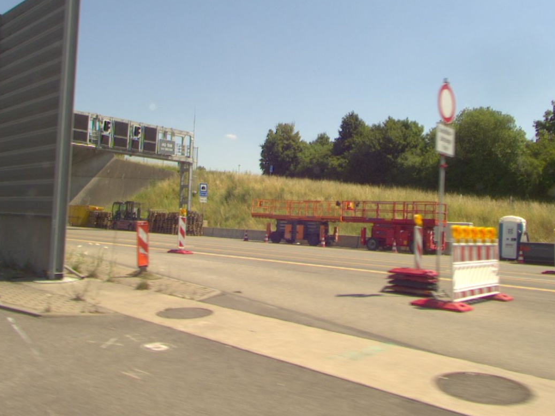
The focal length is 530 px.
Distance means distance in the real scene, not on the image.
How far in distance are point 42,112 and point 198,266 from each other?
5.24 metres

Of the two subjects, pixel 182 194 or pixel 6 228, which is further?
pixel 182 194

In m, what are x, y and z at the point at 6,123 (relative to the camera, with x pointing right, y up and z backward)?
(-6.29, 1.89, -12.05)

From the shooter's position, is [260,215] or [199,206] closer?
[260,215]

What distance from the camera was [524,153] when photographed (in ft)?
179

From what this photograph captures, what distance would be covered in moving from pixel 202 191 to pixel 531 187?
31.0 m

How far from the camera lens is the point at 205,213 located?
49.5 m

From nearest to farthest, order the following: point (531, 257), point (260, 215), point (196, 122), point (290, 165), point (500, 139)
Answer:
point (531, 257) → point (260, 215) → point (196, 122) → point (500, 139) → point (290, 165)

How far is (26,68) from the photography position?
452 inches

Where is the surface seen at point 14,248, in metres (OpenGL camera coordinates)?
(-5.62, -0.84, -11.21)

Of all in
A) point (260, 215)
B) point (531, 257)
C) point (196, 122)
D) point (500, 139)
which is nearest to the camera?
point (531, 257)

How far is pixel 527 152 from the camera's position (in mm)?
54141

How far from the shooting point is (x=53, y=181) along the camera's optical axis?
10.2m

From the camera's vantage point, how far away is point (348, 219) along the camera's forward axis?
33958 mm

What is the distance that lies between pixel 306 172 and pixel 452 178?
2272 cm

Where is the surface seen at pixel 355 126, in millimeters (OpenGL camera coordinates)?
(11191, 11304, -75315)

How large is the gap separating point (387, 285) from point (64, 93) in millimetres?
7187

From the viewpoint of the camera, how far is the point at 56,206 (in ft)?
32.2

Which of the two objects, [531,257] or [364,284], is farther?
[531,257]

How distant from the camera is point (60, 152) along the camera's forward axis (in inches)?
387

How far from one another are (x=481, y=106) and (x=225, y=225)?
31785 millimetres

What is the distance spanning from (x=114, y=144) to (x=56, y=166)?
1363 inches

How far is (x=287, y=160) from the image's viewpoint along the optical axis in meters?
79.3
